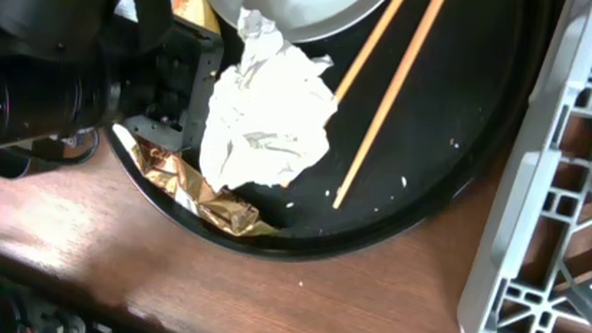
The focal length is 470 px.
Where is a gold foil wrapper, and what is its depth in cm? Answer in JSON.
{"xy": [220, 207], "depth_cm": 36.0}
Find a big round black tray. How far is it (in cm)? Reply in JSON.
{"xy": [463, 99], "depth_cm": 32.4}
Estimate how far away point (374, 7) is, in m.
0.33
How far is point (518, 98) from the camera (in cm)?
30.1
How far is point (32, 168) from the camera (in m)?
0.42
